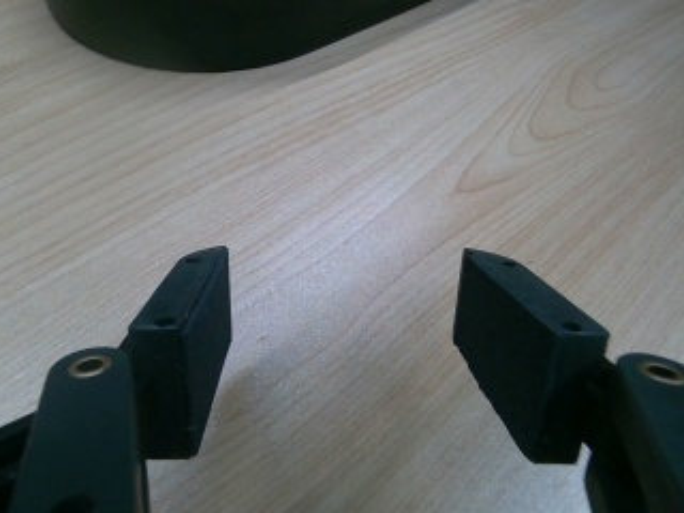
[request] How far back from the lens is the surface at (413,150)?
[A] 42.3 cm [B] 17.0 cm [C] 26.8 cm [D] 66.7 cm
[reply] [B] 17.0 cm
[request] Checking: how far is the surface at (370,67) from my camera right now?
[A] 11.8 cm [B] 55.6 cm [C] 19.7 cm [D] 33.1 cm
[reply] [C] 19.7 cm
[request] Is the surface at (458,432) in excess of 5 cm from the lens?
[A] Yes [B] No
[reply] [A] Yes
